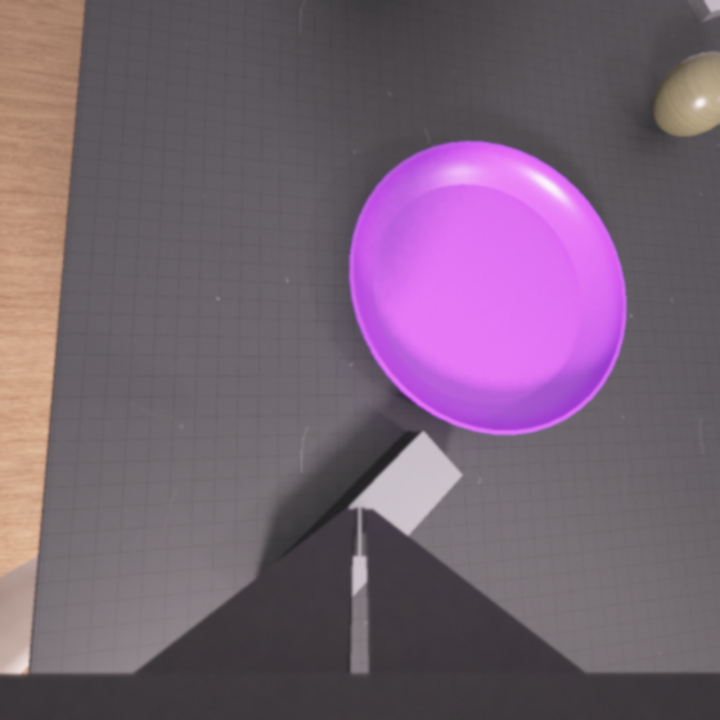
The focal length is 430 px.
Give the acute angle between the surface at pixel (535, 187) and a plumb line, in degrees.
48
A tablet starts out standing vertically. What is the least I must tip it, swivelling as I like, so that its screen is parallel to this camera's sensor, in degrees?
74
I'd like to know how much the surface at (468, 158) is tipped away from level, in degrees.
49
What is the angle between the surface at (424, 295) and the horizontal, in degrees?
0
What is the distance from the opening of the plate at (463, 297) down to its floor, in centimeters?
1.5
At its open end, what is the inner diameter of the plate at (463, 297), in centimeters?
14.4
